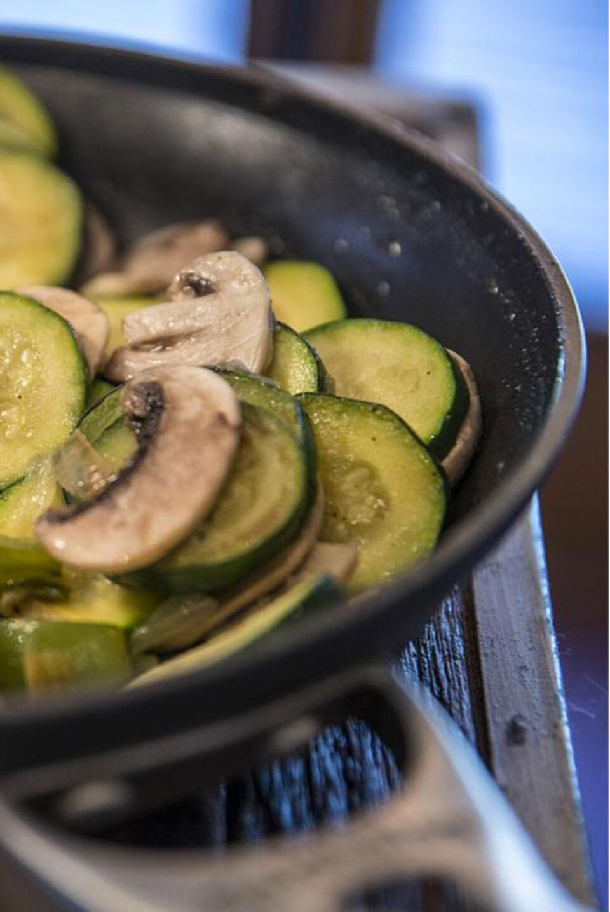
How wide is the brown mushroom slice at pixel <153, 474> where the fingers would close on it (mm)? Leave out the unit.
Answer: 31
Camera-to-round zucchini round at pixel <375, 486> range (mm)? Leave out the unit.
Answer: 407
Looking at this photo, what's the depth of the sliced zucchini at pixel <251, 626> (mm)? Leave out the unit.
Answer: 366
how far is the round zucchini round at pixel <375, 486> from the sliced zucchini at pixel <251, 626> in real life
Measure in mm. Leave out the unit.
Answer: 58
